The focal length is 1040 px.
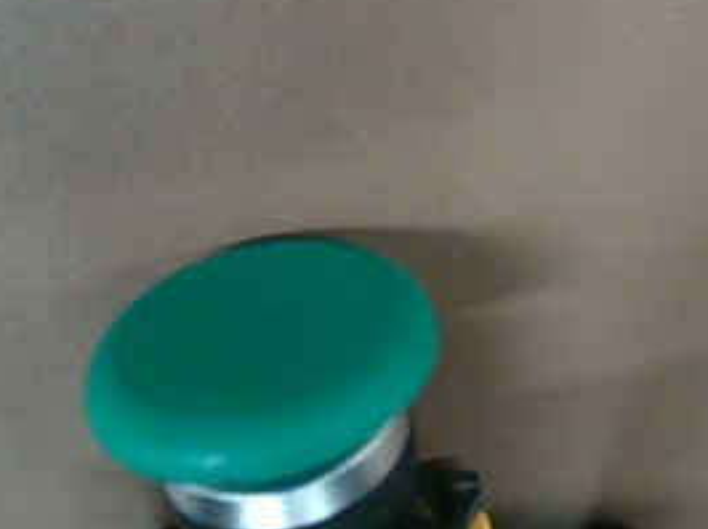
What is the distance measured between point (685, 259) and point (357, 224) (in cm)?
4.1

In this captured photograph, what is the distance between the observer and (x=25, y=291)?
13.7 cm

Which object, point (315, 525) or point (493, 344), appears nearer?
point (315, 525)

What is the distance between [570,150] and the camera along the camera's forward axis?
12.1cm

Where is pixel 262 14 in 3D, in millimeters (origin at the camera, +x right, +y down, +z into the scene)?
(-10, -28, 117)

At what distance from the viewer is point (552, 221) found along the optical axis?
12.6cm

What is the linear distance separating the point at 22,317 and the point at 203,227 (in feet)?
0.092

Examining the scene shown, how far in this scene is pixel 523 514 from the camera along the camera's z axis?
14.9 centimetres

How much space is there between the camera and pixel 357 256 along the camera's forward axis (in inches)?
4.87

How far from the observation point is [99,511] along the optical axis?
0.506 feet

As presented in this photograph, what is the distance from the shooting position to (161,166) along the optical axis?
127mm

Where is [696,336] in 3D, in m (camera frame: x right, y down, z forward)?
(0.045, 0.009, 0.132)

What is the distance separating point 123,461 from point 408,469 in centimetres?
3.2

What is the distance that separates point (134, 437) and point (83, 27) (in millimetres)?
46

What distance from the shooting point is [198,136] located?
0.125 meters

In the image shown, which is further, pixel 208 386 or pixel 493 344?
pixel 493 344

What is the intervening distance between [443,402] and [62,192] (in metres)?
0.056

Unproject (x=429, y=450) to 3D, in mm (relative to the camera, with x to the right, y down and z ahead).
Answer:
(11, 26, 145)

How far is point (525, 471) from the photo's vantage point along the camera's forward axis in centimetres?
14.5

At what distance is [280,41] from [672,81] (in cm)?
4.5
